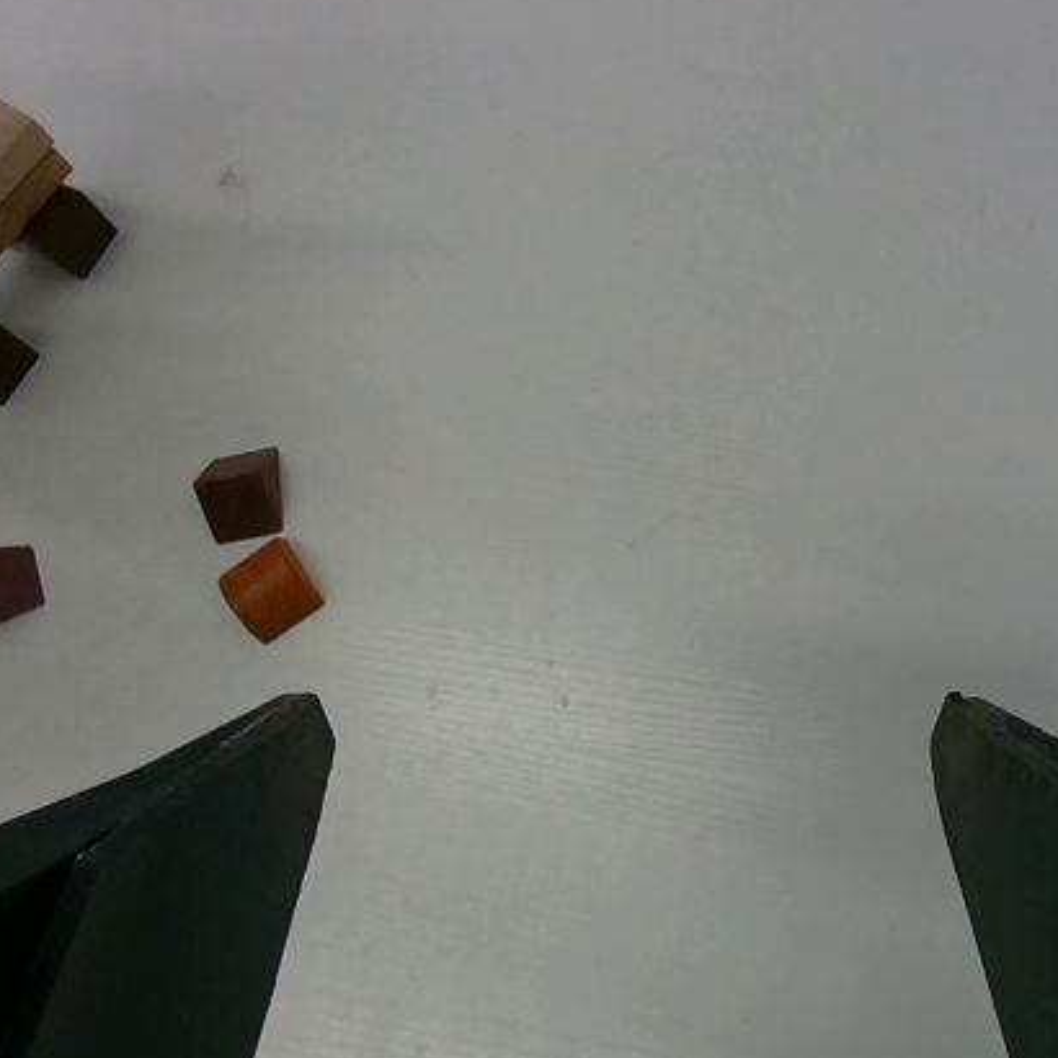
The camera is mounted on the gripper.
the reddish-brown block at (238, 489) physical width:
0.03 m
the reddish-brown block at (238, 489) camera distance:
0.41 m
